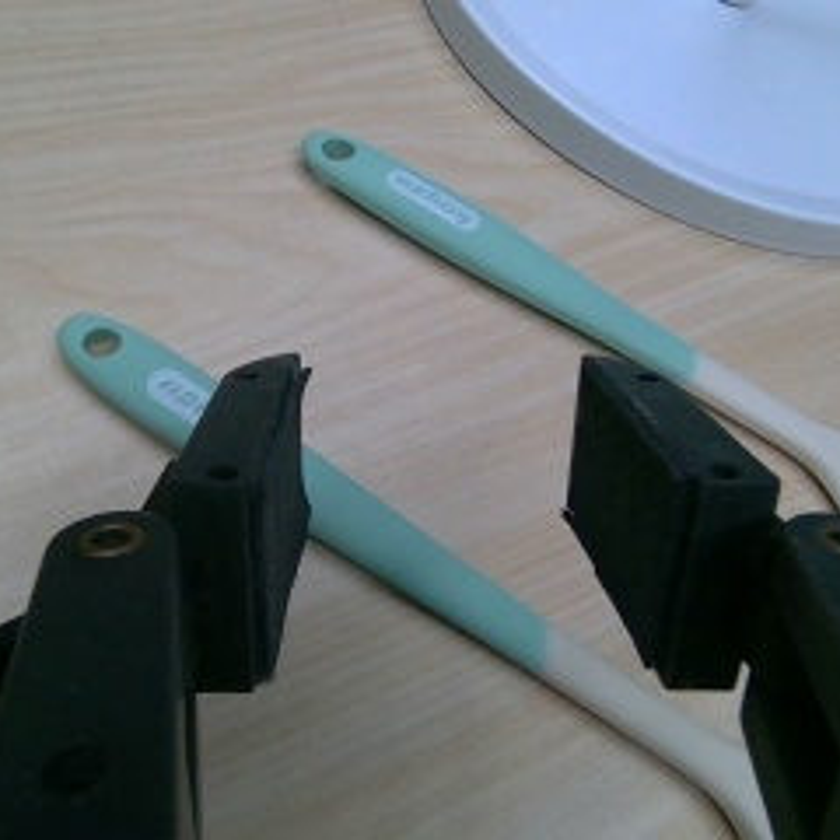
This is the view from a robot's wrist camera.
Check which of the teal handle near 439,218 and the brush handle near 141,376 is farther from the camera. teal handle
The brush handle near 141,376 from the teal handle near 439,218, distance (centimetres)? 7.8
